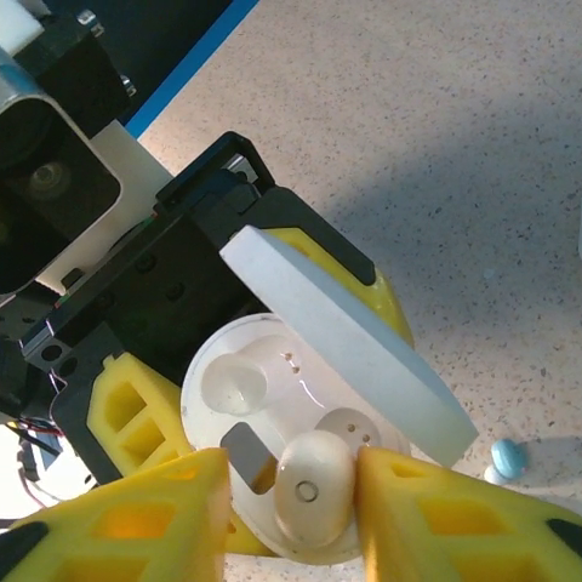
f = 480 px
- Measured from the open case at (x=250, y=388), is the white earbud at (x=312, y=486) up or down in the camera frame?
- down
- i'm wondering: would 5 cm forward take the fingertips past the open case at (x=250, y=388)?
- yep
